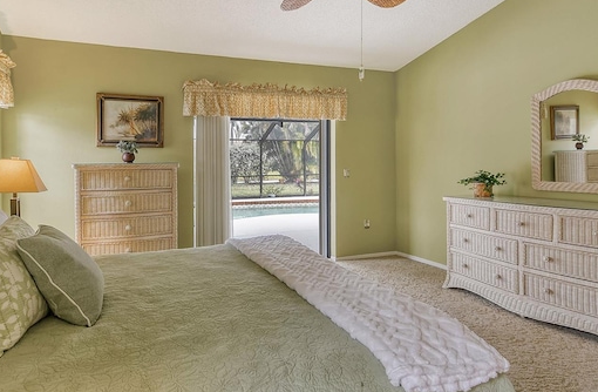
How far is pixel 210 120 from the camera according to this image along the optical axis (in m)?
4.21

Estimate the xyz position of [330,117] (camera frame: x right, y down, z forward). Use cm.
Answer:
(38, -98, 475)

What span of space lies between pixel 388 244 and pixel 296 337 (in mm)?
4249

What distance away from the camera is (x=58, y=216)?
365cm

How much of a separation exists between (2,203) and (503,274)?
459cm

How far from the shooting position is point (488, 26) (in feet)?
13.0

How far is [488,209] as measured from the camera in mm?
3420

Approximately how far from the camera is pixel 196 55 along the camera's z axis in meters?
4.12

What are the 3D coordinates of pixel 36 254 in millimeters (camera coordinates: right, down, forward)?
(-927, 205, 1279)

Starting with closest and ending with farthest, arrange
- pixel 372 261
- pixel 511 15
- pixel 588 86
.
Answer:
pixel 588 86 < pixel 511 15 < pixel 372 261

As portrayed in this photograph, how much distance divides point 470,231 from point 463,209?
21cm

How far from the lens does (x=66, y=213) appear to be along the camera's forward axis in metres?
3.68

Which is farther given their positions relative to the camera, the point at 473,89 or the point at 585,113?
the point at 473,89

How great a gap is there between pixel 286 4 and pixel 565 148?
267cm

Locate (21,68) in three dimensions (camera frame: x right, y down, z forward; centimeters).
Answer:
(-270, -124, 344)

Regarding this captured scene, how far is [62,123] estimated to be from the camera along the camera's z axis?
11.9 ft

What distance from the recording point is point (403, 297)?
154cm

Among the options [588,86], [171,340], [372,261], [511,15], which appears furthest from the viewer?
[372,261]

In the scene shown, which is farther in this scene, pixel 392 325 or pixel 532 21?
pixel 532 21

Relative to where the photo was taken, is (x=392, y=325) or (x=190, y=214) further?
(x=190, y=214)

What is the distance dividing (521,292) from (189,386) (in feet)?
9.92

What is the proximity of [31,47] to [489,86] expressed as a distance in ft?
15.1

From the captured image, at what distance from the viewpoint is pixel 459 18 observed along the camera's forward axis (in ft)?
13.0
